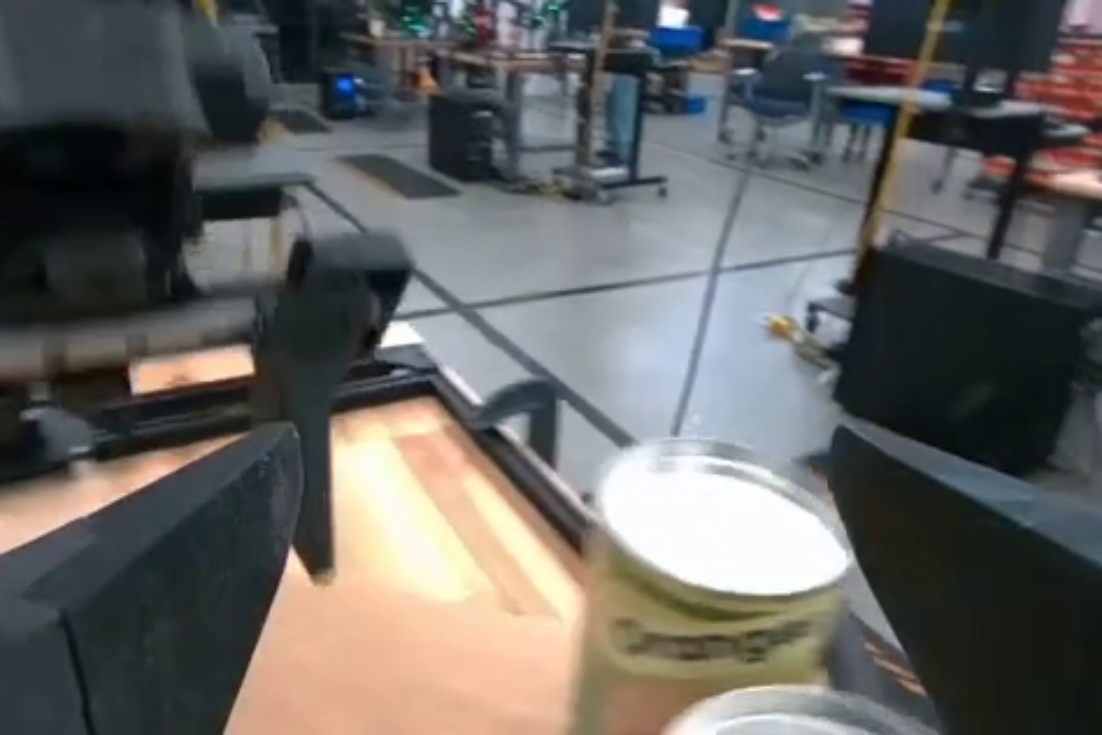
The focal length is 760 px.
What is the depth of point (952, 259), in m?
2.236
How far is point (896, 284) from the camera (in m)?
2.286
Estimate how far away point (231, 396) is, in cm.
70.7
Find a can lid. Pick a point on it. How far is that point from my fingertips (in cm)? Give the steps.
Where the fingertips would meet: pixel (579, 449), depth ~ 10.9 cm
Can lid: pixel (721, 524), depth ~ 20.0 cm
Ahead = object depth - fingertip depth = 20.0 - 10.9 = 9.1 cm
Right of the fingertips ~ 4.7 cm
Down from the fingertips ~ 3.6 cm
Distance = sqrt(ahead**2 + right**2 + down**2) = sqrt(9.1**2 + 4.7**2 + 3.6**2) = 10.9 cm
